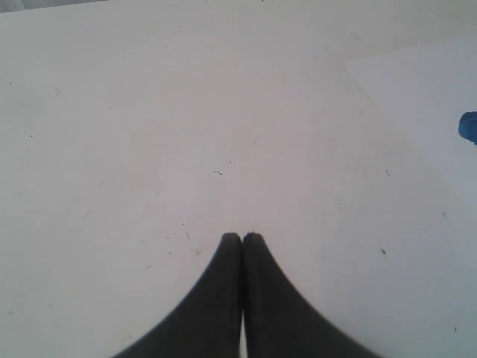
teleop check: sideways distance from claw to the paper @ (425, 112)? Tell me briefly.
Looks like 164 millimeters right.
